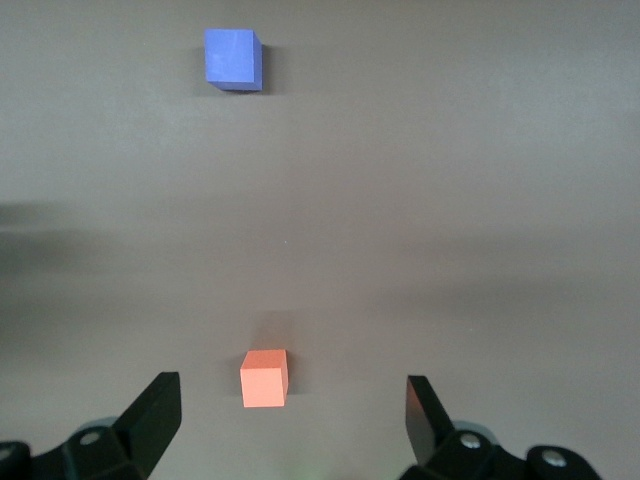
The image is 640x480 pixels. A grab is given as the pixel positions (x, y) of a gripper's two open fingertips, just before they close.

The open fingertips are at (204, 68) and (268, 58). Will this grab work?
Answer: Yes

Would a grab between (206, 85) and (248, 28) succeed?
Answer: Yes

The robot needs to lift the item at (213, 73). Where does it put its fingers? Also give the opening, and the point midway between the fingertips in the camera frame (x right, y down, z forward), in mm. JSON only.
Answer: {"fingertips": [[203, 65], [268, 61]], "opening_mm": 86, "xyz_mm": [-112, -231, 498]}

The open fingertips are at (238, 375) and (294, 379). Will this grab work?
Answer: Yes

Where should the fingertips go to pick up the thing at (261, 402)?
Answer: [[238, 366], [292, 387]]

